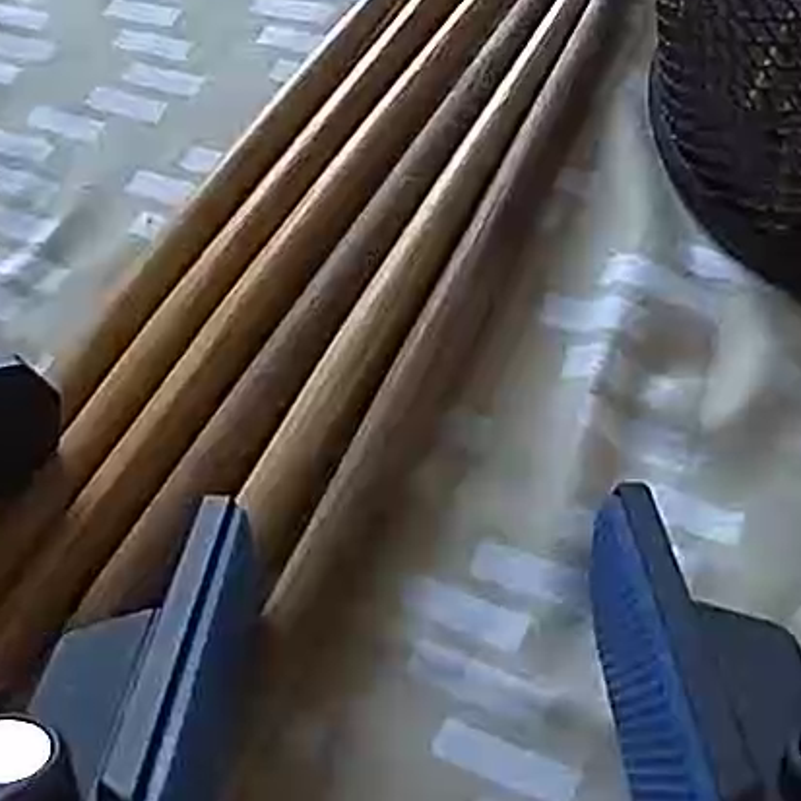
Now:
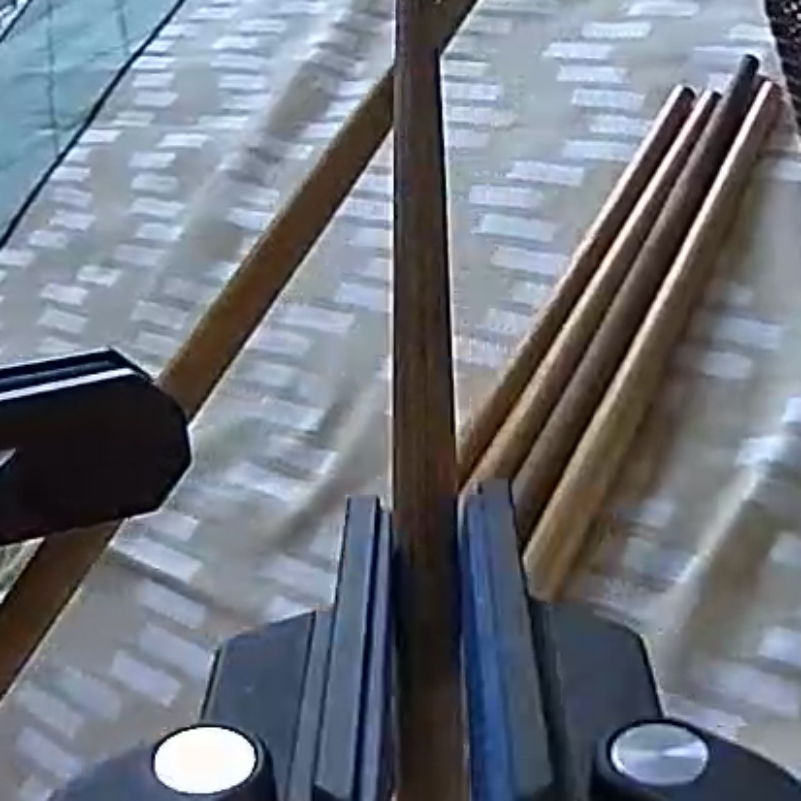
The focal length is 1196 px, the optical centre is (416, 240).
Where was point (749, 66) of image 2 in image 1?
out of view
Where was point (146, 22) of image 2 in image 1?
out of view
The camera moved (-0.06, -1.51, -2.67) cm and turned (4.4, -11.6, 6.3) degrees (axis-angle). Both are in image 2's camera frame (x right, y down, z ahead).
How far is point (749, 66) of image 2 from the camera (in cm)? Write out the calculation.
Match in image 1: out of view, so can't triangulate
Depth by eye ≈ 22.1 cm
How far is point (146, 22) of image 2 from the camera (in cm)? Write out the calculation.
Match in image 1: out of view, so can't triangulate
Depth by eye ≈ 34.4 cm
